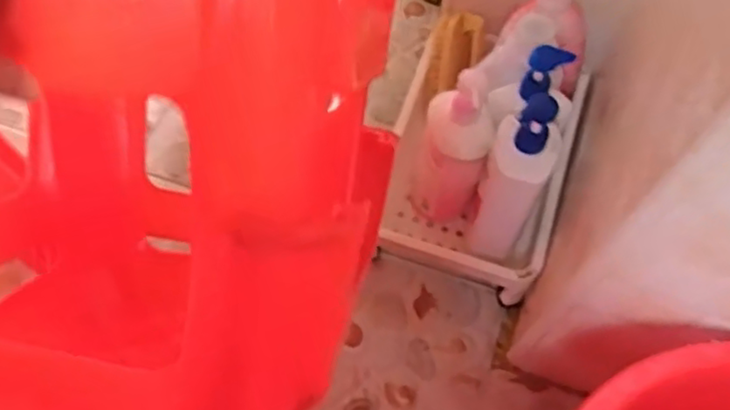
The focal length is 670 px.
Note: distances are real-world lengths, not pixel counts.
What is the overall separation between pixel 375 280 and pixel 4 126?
2.065ft

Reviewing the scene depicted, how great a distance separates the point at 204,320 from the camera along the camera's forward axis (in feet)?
1.35

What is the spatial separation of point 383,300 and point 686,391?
1.288ft

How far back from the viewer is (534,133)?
2.323ft

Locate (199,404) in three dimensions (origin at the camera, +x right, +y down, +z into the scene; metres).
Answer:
(-0.107, 0.129, 0.436)

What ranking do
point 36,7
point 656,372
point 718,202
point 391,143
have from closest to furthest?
1. point 36,7
2. point 718,202
3. point 656,372
4. point 391,143

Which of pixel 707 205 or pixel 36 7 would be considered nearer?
pixel 36 7

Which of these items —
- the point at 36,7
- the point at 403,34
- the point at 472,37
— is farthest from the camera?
the point at 403,34

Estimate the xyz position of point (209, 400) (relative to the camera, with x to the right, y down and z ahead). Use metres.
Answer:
(-0.101, 0.126, 0.435)

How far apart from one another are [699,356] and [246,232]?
39.7cm

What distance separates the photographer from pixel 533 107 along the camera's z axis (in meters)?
0.69

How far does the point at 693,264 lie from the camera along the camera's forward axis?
533 millimetres

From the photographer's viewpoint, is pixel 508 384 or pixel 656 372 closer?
pixel 656 372

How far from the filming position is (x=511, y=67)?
2.649 feet

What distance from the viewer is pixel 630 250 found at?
543 mm

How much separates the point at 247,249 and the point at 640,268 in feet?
1.12

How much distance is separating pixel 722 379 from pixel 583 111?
1.443ft

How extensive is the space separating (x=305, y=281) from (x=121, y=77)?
0.568 ft

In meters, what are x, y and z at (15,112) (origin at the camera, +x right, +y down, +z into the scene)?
(-0.548, -0.146, 1.057)

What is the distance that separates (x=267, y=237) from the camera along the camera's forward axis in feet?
1.33

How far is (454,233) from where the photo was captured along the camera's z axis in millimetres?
941

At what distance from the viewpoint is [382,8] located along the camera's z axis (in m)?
0.58

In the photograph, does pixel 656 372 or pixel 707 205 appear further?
pixel 656 372
